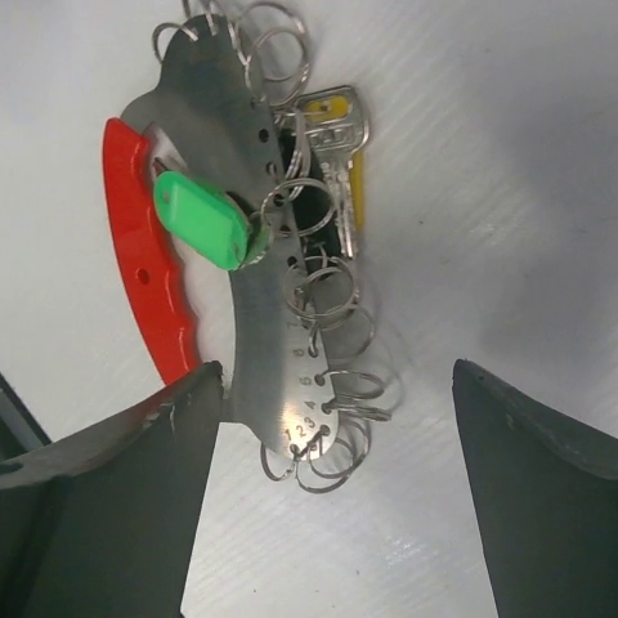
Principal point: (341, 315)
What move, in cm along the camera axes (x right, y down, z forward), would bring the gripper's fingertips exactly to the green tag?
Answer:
[-4.6, -5.0, 2.1]
